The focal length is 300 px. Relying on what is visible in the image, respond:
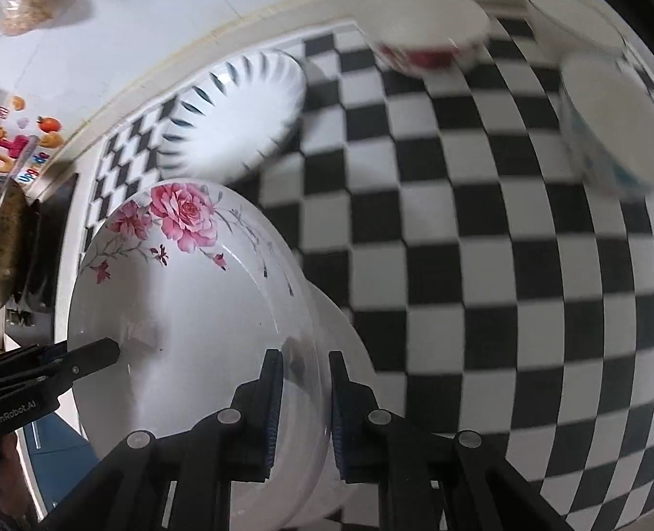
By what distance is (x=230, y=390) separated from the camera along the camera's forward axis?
0.147m

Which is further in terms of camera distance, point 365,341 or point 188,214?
point 365,341

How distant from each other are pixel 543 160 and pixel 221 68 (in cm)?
35.3

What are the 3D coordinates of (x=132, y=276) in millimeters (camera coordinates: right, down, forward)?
(-131, 6, 172)

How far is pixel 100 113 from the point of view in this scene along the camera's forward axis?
37.6 cm

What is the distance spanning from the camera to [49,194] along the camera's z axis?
49.6 centimetres

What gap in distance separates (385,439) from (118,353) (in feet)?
0.637

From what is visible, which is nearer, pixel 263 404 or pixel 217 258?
pixel 263 404

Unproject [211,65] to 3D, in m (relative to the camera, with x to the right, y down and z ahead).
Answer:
(-0.155, -0.288, 0.333)

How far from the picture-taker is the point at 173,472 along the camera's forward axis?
0.056 metres

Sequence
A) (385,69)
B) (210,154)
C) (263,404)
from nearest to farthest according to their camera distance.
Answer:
(263,404) < (385,69) < (210,154)

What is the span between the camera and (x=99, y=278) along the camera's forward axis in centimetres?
16.7

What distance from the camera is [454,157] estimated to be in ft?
0.682

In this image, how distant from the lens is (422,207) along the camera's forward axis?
21.0 centimetres

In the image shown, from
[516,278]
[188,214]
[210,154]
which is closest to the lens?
[188,214]

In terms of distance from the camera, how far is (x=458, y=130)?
0.210 metres

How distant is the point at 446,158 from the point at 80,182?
0.609 meters

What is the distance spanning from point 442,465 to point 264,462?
46mm

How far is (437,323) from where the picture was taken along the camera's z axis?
0.627ft

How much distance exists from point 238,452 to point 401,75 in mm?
300

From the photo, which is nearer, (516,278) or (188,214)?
(188,214)

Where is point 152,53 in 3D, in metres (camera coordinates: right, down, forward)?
(-0.241, -0.316, 0.296)

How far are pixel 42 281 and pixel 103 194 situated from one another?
0.264 metres
